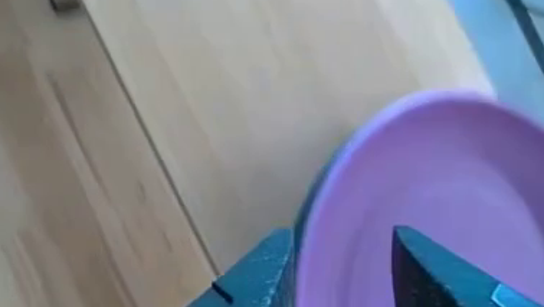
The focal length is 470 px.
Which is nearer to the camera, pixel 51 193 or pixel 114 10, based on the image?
pixel 114 10

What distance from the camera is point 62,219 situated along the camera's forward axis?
33.3 centimetres

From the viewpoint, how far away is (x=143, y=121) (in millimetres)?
216

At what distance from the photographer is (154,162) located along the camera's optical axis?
1.177 feet

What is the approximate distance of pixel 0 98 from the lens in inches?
13.32

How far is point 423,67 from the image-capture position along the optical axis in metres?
0.266

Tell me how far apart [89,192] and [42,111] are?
0.067 m

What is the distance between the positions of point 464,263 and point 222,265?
0.482ft

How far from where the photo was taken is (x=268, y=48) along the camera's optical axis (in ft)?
0.788

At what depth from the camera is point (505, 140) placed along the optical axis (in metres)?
0.235

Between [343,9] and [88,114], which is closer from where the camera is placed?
[343,9]

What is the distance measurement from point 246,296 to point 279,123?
0.551 feet

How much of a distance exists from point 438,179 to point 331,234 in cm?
7.4

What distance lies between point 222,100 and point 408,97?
0.344ft

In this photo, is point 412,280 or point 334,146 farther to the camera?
point 334,146

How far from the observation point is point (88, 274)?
33.0 centimetres

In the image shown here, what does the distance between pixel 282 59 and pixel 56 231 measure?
8.05 inches

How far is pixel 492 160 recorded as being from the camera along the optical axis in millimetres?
238

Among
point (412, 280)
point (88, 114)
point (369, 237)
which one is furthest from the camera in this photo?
point (88, 114)

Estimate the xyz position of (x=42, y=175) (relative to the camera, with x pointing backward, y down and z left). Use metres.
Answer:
(-0.335, 0.015, 0.159)

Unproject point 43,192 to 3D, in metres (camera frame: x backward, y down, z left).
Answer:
(-0.333, 0.027, 0.157)

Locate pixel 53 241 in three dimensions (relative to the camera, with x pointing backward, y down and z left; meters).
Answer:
(-0.328, 0.060, 0.149)

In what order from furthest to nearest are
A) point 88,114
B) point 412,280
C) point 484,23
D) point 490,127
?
point 484,23 > point 88,114 > point 490,127 > point 412,280
